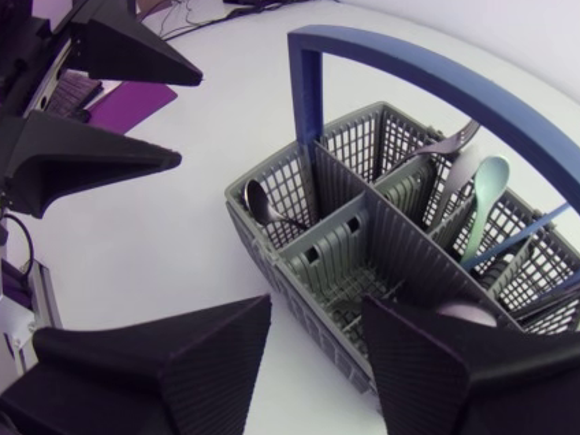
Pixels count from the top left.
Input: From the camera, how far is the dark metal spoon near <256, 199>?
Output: That's 21 centimeters.
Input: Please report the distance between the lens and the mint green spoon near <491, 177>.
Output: 18 centimeters, roughly.
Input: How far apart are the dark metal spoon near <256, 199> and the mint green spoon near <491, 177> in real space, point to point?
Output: I'd say 16 centimeters.
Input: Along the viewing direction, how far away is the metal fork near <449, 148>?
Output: That's 19 centimeters.
